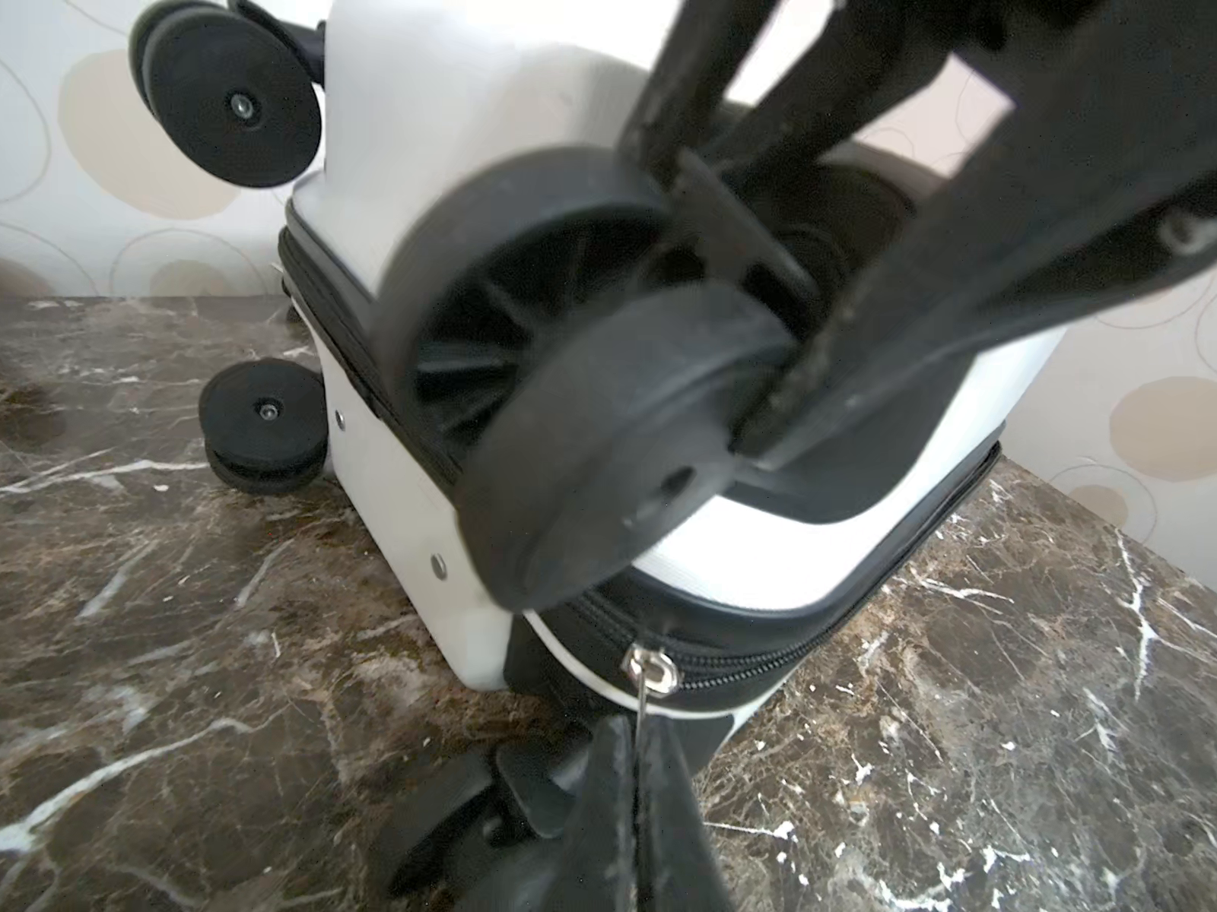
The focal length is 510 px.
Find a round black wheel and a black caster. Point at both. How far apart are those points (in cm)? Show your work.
Round black wheel: at (228, 87), depth: about 17.4 cm
Black caster: at (264, 403), depth: about 26.9 cm
Gap in the image plane: about 10.8 cm
Depth gap = 26.9 - 17.4 = 9.5 cm
Straight-line distance = sqrt(gap in the image plane^2 + depth gap^2) = sqrt(10.8^2 + 9.5^2) = 14.4 cm
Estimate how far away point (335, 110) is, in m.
0.187
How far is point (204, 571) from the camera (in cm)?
24.1
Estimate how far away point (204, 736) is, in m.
0.193
